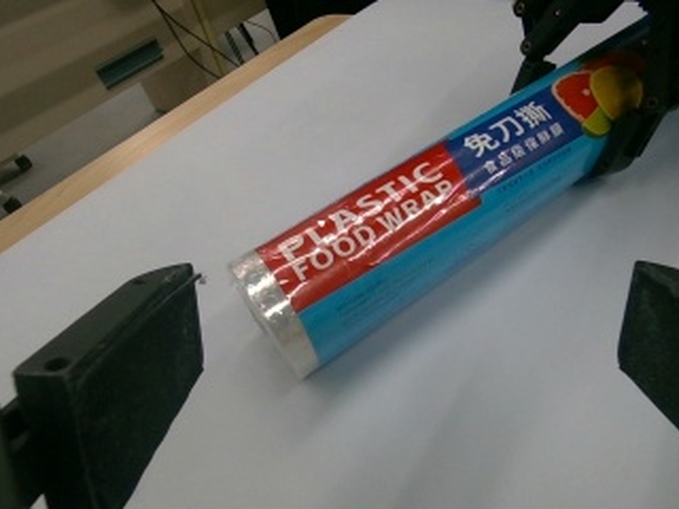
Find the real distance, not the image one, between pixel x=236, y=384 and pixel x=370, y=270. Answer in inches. 3.4 inches
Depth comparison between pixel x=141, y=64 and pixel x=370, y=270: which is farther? pixel x=141, y=64
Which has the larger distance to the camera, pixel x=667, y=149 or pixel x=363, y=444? pixel x=667, y=149
